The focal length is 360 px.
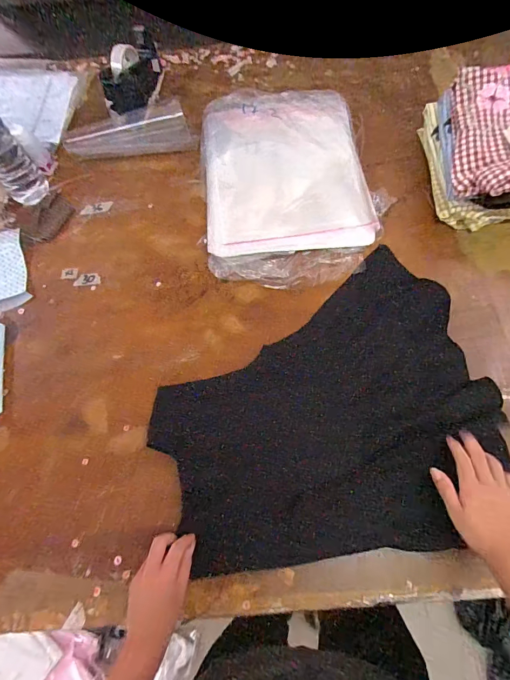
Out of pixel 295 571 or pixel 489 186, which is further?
pixel 489 186

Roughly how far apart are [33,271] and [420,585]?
83.8 centimetres

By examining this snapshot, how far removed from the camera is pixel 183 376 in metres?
0.624

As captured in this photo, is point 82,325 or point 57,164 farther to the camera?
point 57,164

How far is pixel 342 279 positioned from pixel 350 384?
0.193 m

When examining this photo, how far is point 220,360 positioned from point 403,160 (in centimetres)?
58.2

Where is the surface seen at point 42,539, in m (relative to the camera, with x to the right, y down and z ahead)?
(-0.320, 0.301, 0.545)

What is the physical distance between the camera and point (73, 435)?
0.599m

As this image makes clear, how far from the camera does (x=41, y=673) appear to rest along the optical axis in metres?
0.959

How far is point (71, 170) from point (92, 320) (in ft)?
1.207

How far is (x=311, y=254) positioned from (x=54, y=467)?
57.8 centimetres

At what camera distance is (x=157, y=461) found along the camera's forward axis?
0.572 meters

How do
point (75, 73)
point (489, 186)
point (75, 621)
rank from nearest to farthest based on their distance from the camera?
1. point (75, 621)
2. point (489, 186)
3. point (75, 73)

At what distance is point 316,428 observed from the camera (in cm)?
59.8

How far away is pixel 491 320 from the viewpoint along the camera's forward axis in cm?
64.2

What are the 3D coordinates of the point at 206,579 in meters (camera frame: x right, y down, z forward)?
(-0.070, 0.345, 0.520)

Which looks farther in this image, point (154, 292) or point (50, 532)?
point (154, 292)

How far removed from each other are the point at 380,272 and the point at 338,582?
50.4 centimetres

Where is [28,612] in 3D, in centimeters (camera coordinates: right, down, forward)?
(-31.4, 37.9, 50.2)

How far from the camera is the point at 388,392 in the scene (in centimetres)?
59.3

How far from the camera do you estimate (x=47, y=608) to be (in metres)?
0.501

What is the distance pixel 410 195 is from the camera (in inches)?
29.49

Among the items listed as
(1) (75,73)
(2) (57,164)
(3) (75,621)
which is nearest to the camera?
(3) (75,621)
